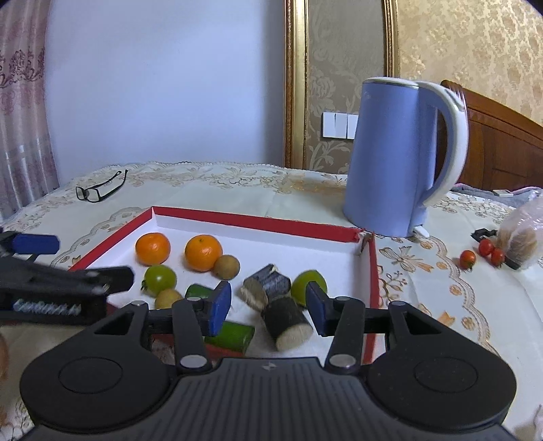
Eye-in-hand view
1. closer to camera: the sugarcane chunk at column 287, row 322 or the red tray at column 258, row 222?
sugarcane chunk
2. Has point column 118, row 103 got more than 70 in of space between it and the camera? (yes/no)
no
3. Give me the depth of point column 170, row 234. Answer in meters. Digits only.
0.35
